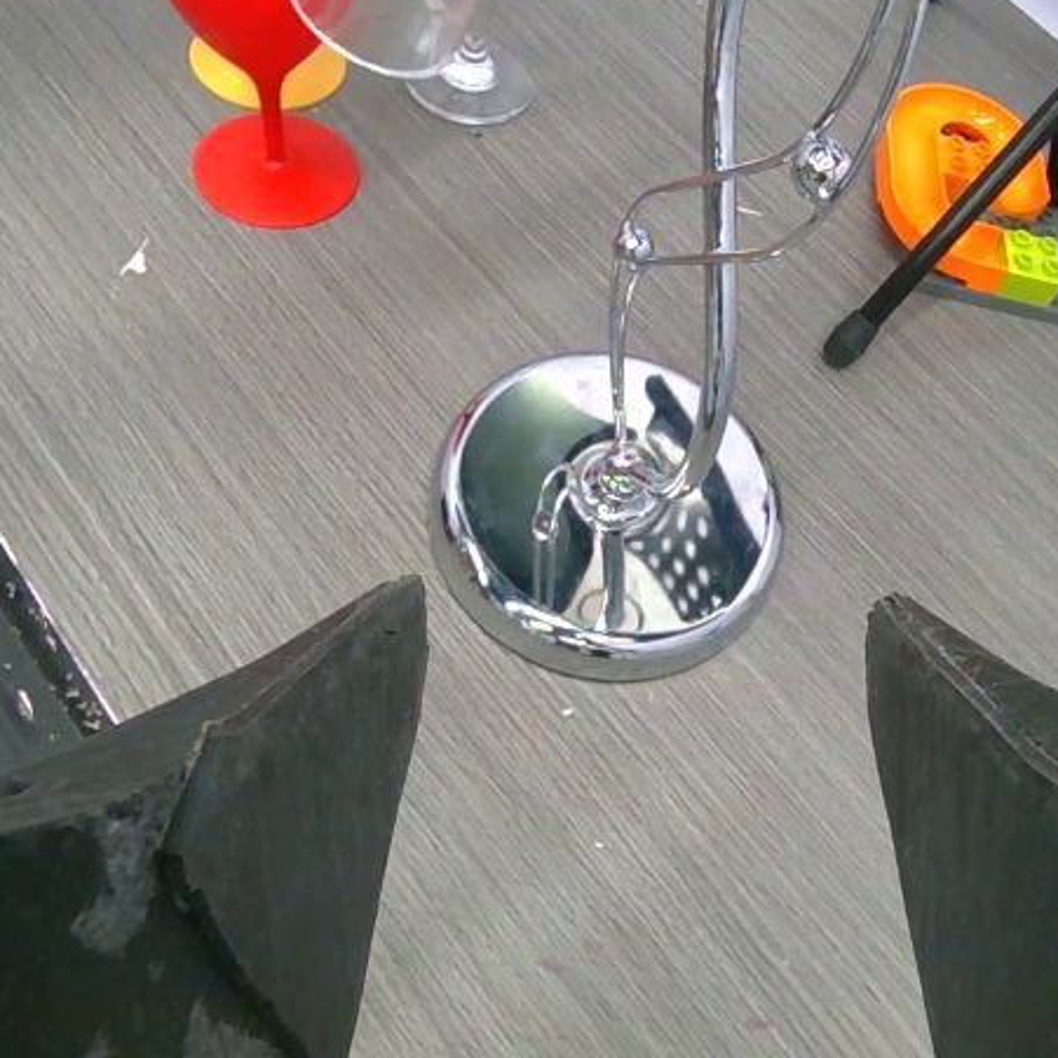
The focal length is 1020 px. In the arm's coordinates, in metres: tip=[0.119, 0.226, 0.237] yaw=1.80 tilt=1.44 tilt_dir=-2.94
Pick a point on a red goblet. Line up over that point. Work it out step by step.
Red goblet: at (275, 165)
Going straight down, the gripper lands at: (505, 900)
Offset right in the picture: about -0.136 m
Offset up in the picture: about 0.318 m
Picture right, in the arm's axes = (cos(yaw), sin(yaw)) = (cos(1.80), sin(1.80)) = (-0.227, 0.974)
Picture up, in the arm's axes = (-sin(yaw), cos(yaw)) = (-0.974, -0.227)
Move = offset right * picture right + offset up * picture up = -0.136 * (-0.227, 0.974) + 0.318 * (-0.974, -0.227) = (-0.279, -0.205) m
Goal = tip + move = (0.119, 0.226) + (-0.279, -0.205) = (-0.160, 0.021) m
Distance to move = sqrt((-0.279)^2 + (-0.205)^2) = 0.346 m
Lined up before moving (within 0.02 m)? 0.346 >= 0.02, so no
